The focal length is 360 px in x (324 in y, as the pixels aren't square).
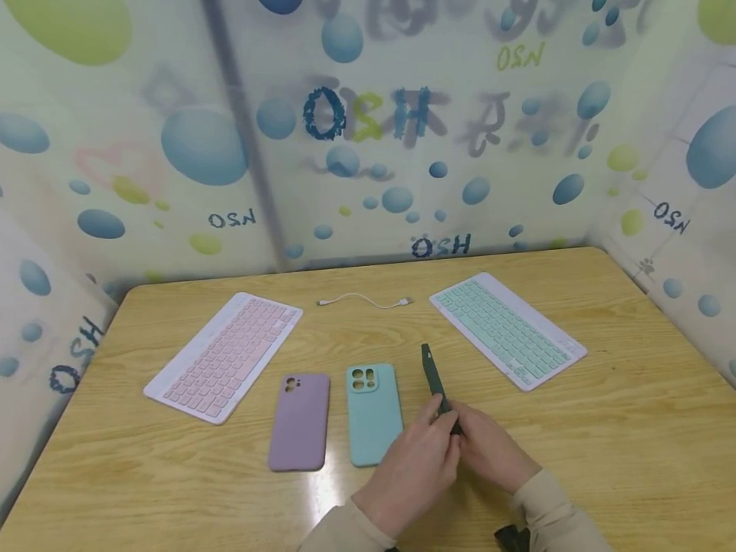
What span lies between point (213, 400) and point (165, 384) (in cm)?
8.4

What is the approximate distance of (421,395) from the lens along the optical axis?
21.42 inches

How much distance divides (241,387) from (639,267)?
0.760 meters

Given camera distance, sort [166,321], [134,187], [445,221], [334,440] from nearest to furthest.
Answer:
[334,440] → [134,187] → [166,321] → [445,221]

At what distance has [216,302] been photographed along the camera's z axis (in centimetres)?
68.9

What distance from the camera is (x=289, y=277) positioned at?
2.477 ft

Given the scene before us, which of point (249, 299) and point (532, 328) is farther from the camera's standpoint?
point (249, 299)

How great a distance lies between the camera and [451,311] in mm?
656

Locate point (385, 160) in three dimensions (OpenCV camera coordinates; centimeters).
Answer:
(3.0, -22.2, 62.7)

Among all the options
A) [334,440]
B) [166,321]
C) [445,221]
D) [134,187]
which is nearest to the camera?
[334,440]

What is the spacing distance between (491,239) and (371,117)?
37.9cm

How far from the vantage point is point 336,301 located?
68.7cm

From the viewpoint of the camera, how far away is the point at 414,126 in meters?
0.583

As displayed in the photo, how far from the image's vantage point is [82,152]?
21.29 inches

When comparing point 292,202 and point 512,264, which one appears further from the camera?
point 512,264

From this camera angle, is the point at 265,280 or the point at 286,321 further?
the point at 265,280

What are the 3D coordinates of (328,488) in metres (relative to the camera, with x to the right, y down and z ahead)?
(-0.049, 0.294, 0.456)

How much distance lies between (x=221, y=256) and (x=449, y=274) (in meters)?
0.456

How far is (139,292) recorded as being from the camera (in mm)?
722

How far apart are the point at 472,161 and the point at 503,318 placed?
31.2cm

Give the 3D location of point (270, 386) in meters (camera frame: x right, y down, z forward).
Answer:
(-0.147, 0.186, 0.556)

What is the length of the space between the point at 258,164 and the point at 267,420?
16.97 inches

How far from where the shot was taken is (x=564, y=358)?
0.575 meters
